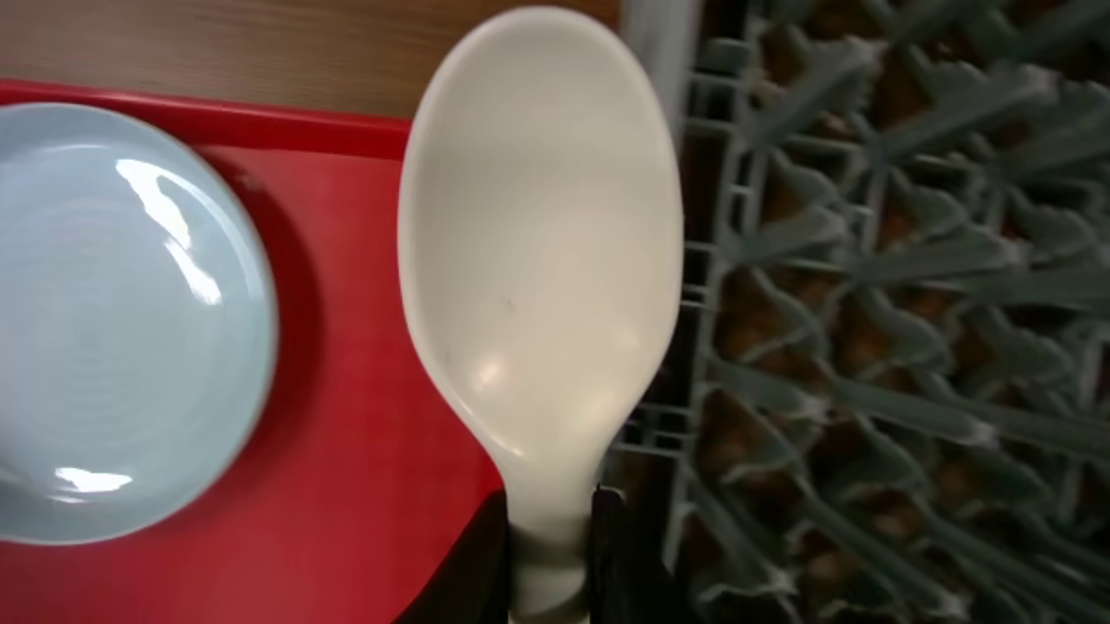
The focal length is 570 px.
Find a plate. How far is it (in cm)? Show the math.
Location: (141, 304)
Edges: (138, 122), (138, 529)
Size in pixels = 529 - 122 = 407 px
True size: about 17.9 cm
Depth = focal length * true size / size in pixels = 570 * 17.9 / 407 = 25.1 cm
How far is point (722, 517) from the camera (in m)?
0.238
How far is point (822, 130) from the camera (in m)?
0.241
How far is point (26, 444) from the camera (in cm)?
25.3
